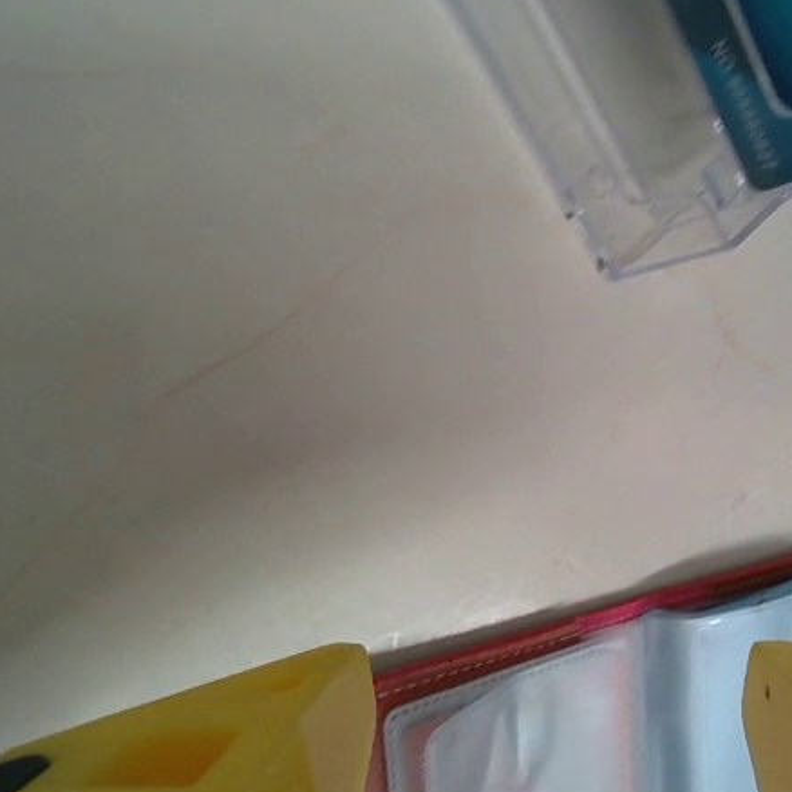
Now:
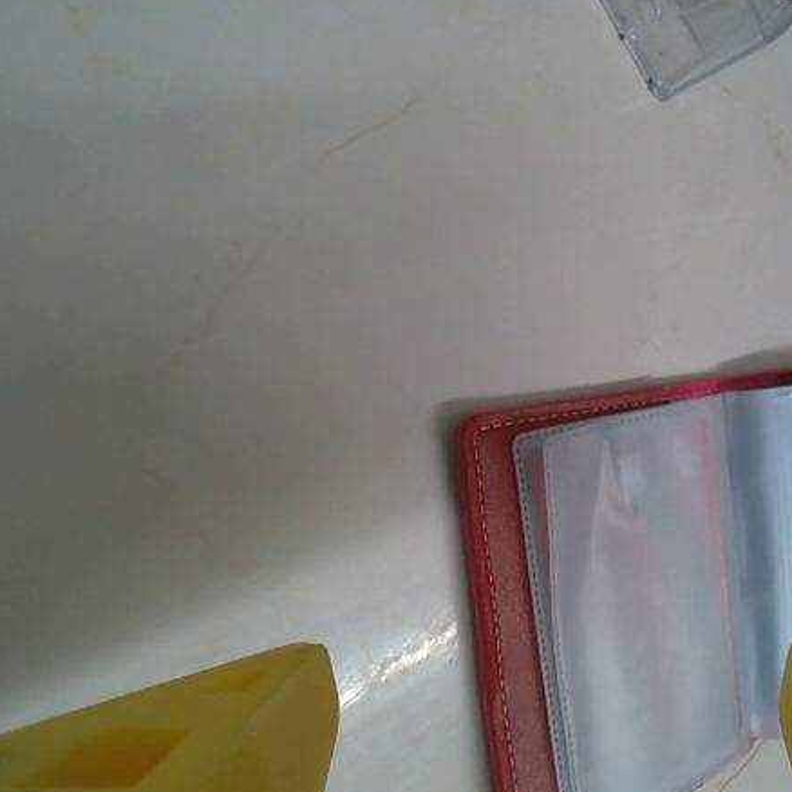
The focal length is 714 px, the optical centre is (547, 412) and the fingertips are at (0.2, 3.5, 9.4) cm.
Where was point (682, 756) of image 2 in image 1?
out of view
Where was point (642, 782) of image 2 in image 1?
out of view
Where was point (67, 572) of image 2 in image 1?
out of view
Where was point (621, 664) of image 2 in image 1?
out of view
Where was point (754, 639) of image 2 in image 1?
out of view
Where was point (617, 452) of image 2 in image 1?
[514, 715]
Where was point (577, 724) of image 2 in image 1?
out of view
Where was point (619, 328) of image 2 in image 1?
[528, 556]
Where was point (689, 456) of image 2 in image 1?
[600, 701]
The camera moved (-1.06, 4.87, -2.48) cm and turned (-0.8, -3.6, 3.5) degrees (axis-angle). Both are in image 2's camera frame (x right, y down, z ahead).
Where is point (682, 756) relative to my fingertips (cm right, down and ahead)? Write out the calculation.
Same point in image 1: out of view, so can't triangulate
Depth: about 18.0 cm
Right of the camera = (x - centre x) * depth / focal length = (682 - 547) * 18.0 / 714 = 3.4 cm
Down from the camera = (y - centre y) * depth / focal length = (756 - 412) * 18.0 / 714 = 8.7 cm
Offset = (right, down, depth) - fingertips = (3.4, 8.7, 18.0) - (0.2, 3.5, 9.4) = (3.2, 5.2, 8.6) cm
Between the fingers? no
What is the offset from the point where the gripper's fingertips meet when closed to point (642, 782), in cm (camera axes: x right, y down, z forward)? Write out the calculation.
Same point in image 1: out of view, so can't triangulate
Depth: about 17.2 cm
Right of the camera = (x - centre x) * depth / focal length = (642 - 547) * 17.2 / 714 = 2.3 cm
Down from the camera = (y - centre y) * depth / focal length = (782 - 412) * 17.2 / 714 = 8.9 cm
Offset = (right, down, depth) - fingertips = (2.3, 8.9, 17.2) - (0.2, 3.5, 9.4) = (2.1, 5.4, 7.8) cm
Between the fingers? no
